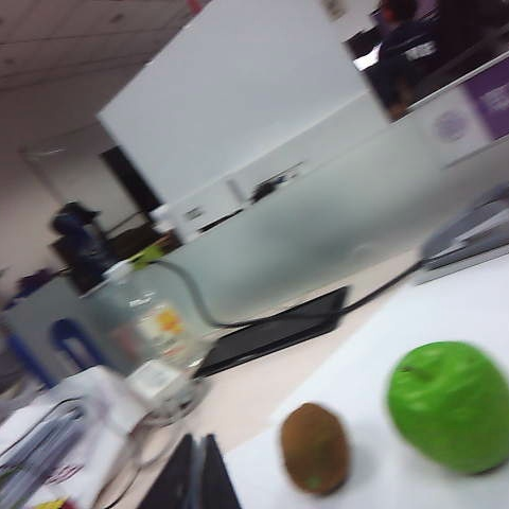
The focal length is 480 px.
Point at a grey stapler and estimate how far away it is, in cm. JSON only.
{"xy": [508, 217], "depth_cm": 53.0}
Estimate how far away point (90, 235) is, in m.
1.05
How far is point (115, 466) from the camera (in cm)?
60.6
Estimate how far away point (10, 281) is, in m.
4.14
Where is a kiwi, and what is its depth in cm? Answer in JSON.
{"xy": [315, 448], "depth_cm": 35.9}
